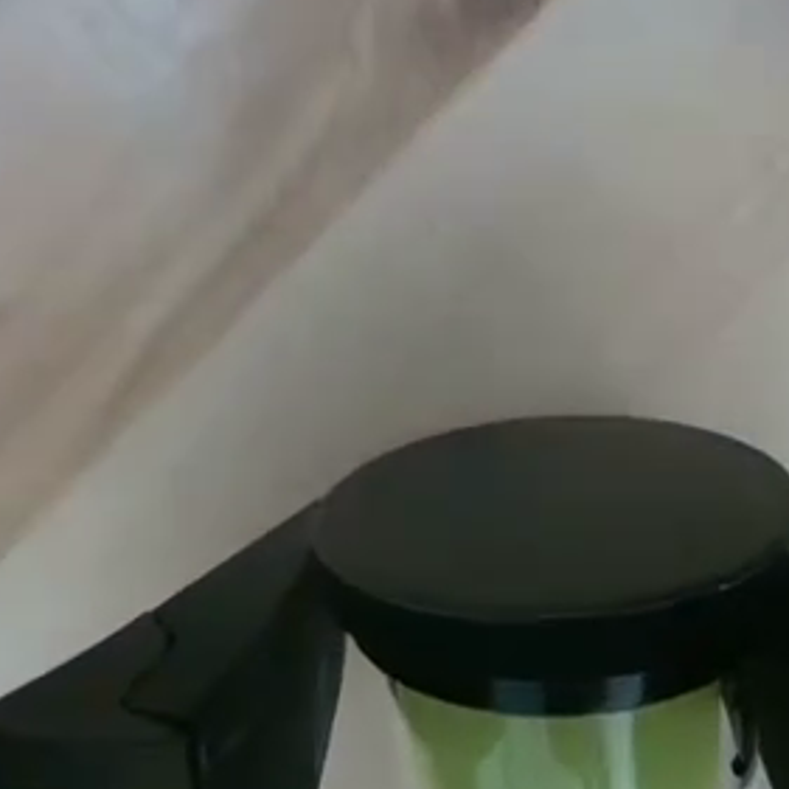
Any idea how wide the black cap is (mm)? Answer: I'd estimate 41 millimetres.
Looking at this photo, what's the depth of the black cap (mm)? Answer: Somewhere near 85 millimetres.
